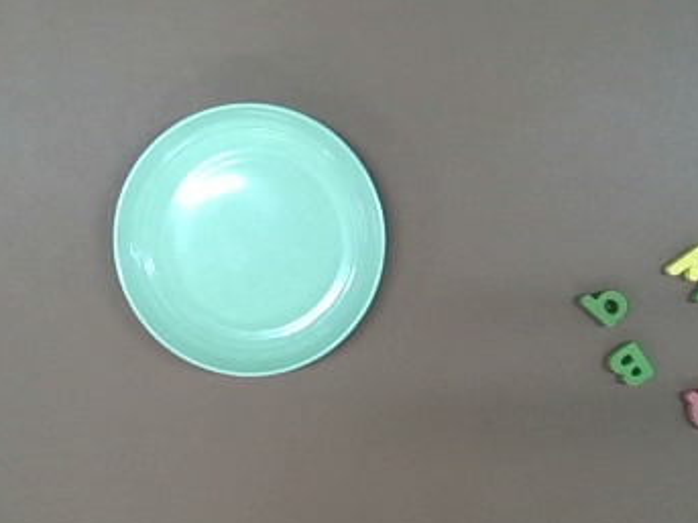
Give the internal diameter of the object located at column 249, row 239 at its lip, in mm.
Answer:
188
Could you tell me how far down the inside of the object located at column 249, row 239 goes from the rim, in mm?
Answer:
20
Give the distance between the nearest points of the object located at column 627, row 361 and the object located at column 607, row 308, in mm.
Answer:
17
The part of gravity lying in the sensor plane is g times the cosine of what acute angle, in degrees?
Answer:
85
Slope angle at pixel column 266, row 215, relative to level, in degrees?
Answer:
1
